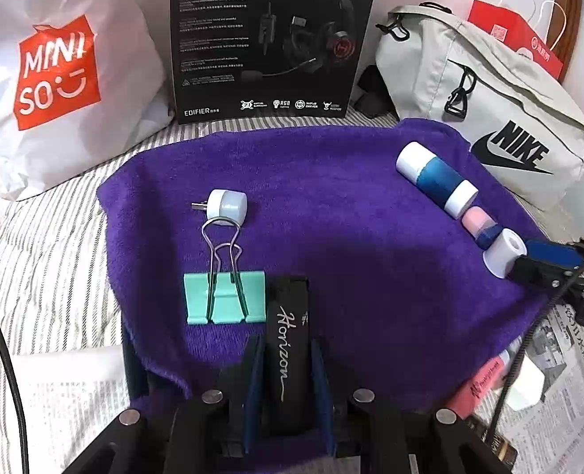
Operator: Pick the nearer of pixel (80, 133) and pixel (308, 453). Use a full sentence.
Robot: Out of pixel (80, 133) and pixel (308, 453), closest to the camera is pixel (308, 453).
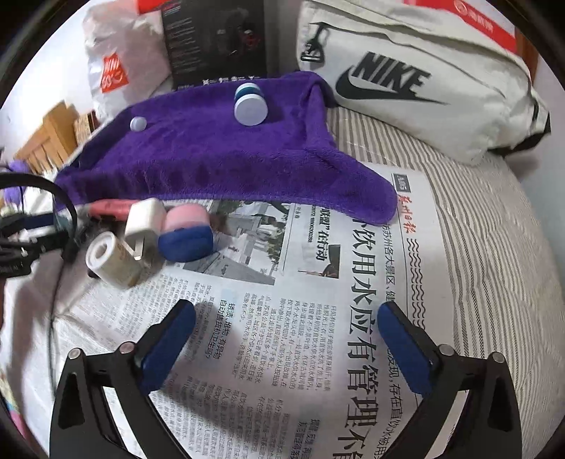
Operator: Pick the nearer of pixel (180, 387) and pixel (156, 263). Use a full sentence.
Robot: Out of pixel (180, 387) and pixel (156, 263), closest to the camera is pixel (180, 387).
